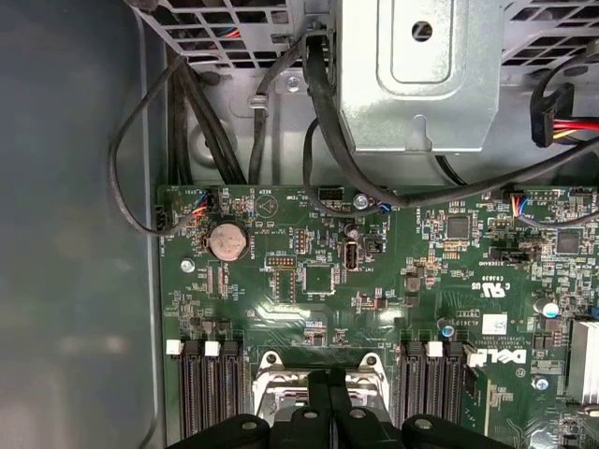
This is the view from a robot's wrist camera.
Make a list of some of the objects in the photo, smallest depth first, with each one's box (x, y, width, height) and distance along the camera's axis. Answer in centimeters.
1. silver metal bracket: [336, 0, 168, 152], 11.2 cm
2. black cable: [305, 42, 294, 166], 12.4 cm
3. black power connector: [530, 83, 45, 65], 15.0 cm
4. black cable: [248, 41, 53, 144], 16.5 cm
5. black cable: [518, 211, 81, 19], 18.3 cm
6. black cable: [181, 65, 66, 119], 19.4 cm
7. black cable: [435, 155, 32, 31], 19.5 cm
8. black cable: [302, 119, 78, 99], 19.6 cm
9. silver metal bracket: [252, 351, 138, 73], 19.8 cm
10. black cable: [179, 74, 57, 110], 19.8 cm
11. black memory slot: [442, 342, 22, 82], 20.0 cm
12. green motherboard: [157, 186, 442, 263], 20.1 cm
13. black memory slot: [425, 357, 20, 60], 20.2 cm
14. black memory slot: [396, 347, 12, 80], 20.3 cm
15. silver metal bracket: [249, 94, 20, 20], 20.5 cm
16. black cable: [170, 69, 23, 116], 21.0 cm
17. black cable: [167, 50, 12, 135], 21.1 cm

